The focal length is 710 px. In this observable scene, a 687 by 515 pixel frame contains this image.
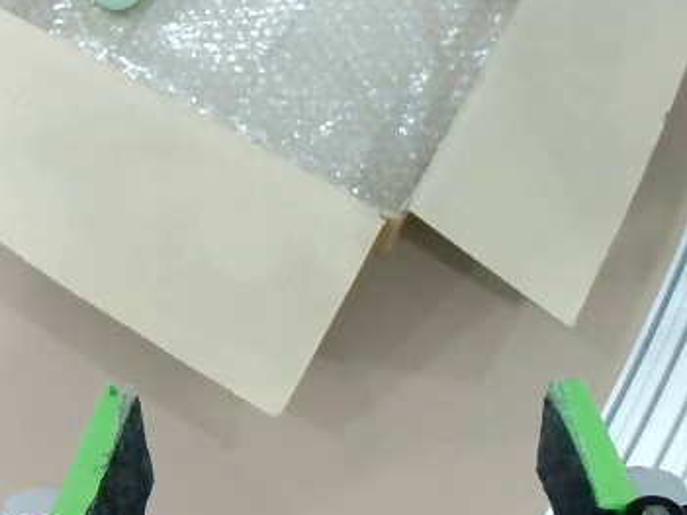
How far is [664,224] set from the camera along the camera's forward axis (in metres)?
0.44

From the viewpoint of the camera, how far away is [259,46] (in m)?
0.45

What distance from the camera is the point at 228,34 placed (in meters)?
0.45

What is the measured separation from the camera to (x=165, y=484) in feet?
1.36

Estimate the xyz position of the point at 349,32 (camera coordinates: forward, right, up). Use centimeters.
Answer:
(45.0, 0.5, 14.7)

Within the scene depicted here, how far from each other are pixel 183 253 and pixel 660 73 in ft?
0.97

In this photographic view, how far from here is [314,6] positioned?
0.45 m

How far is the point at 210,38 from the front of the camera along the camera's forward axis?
17.67 inches

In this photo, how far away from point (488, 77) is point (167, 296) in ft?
0.67

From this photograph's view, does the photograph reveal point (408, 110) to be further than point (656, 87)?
Yes

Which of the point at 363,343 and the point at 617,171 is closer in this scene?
the point at 617,171

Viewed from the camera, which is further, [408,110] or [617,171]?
[408,110]

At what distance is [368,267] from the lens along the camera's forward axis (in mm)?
437

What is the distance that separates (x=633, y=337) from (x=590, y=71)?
0.17 metres

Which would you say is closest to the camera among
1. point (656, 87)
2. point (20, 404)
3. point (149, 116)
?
point (149, 116)

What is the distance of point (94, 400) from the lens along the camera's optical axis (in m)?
0.42

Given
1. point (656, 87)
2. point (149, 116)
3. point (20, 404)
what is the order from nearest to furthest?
1. point (149, 116)
2. point (656, 87)
3. point (20, 404)

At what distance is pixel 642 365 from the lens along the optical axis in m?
0.57

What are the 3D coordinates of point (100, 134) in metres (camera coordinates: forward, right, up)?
(0.362, -0.130, 0.065)

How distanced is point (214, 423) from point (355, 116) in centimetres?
21.0

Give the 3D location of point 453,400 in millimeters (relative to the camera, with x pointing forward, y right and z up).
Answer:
(424, 67, -87)

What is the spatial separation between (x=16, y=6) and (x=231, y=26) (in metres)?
0.16

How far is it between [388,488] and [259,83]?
0.873 ft
